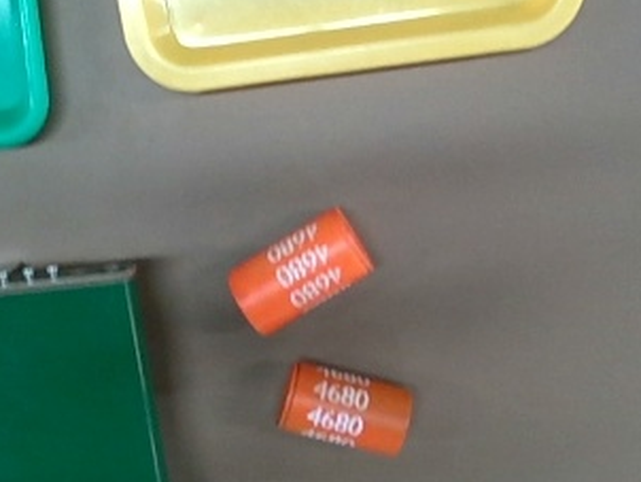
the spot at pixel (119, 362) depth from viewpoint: 47.2 centimetres.
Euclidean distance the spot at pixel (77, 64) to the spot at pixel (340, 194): 17.8 centimetres.
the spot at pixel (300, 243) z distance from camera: 50.4 centimetres.
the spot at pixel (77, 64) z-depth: 49.8 centimetres.
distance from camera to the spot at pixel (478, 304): 54.0 centimetres.
